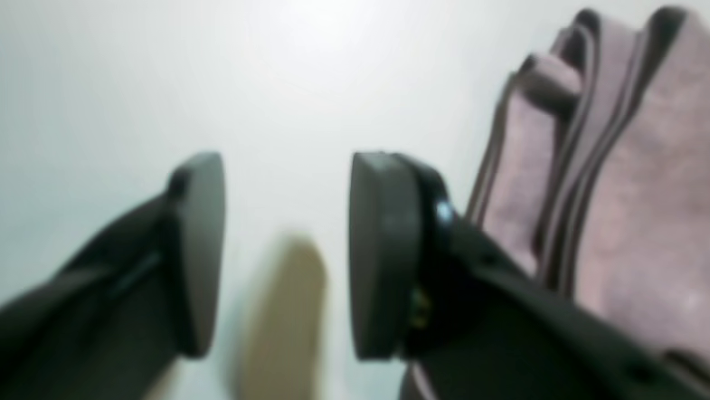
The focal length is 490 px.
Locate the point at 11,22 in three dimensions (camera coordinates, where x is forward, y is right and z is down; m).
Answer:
(0.121, -0.091, -0.048)

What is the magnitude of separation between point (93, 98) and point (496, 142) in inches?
4.74

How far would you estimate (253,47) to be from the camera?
140 mm

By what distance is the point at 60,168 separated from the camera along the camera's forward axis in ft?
0.404

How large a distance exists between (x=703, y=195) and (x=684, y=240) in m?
0.018

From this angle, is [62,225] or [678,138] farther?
[678,138]

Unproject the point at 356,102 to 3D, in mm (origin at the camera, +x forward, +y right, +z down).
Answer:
(149, 0, -29)

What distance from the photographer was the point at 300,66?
5.68 inches

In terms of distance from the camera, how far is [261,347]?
0.138 m

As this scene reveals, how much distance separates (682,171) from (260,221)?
14.6cm

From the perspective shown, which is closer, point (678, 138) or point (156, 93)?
point (156, 93)

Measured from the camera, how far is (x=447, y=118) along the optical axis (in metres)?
0.158

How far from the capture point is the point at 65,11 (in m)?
0.125

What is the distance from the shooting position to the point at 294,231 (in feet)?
0.466

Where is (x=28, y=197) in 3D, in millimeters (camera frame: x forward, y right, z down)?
(120, -86, -1)

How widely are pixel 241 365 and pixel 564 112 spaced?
0.131 metres

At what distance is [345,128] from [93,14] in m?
0.077

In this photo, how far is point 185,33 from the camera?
0.135 meters

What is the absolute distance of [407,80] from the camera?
154 millimetres

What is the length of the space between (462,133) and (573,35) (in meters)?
0.052
